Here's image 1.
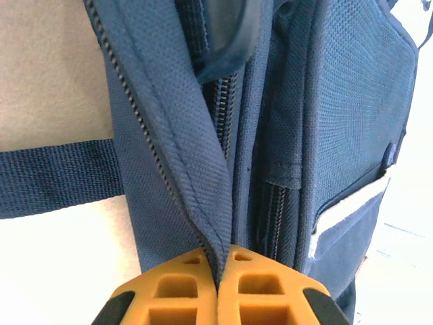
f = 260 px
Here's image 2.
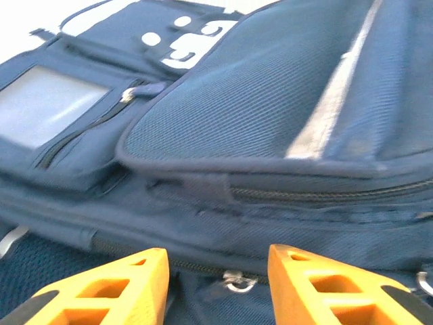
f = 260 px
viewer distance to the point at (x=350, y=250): 10.1 centimeters
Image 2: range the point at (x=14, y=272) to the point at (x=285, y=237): 14.5 centimeters
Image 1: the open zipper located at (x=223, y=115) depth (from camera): 7.8 centimeters
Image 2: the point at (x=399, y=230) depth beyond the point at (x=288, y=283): 2.8 centimeters
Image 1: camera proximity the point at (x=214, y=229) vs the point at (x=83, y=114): the point at (x=214, y=229)
